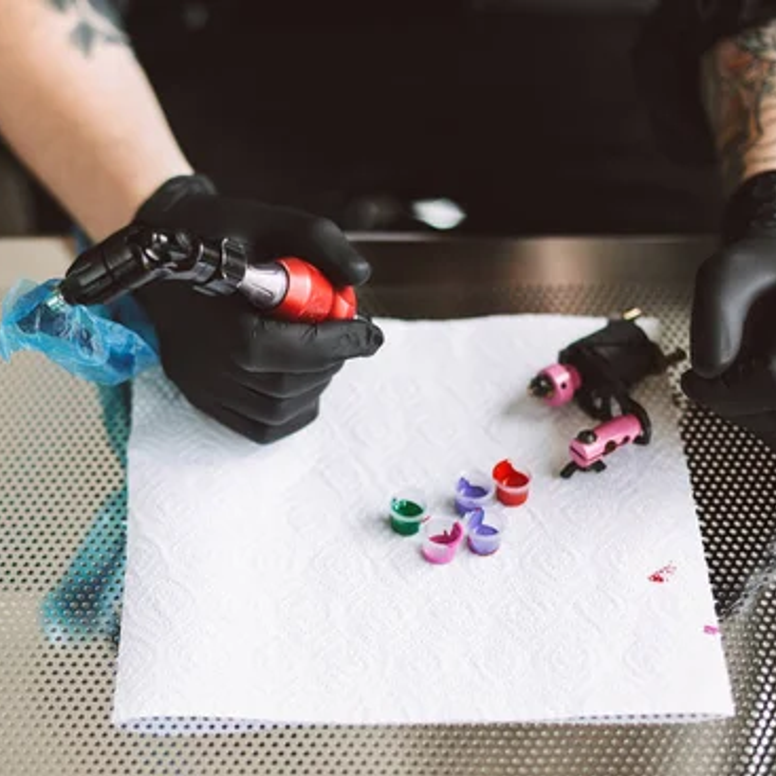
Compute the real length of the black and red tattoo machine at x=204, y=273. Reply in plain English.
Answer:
Measured along its longest side, the black and red tattoo machine at x=204, y=273 is about 12.7 centimeters.
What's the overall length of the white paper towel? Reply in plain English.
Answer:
Based on the photo, the length of the white paper towel is estimated at 26.9 centimeters.
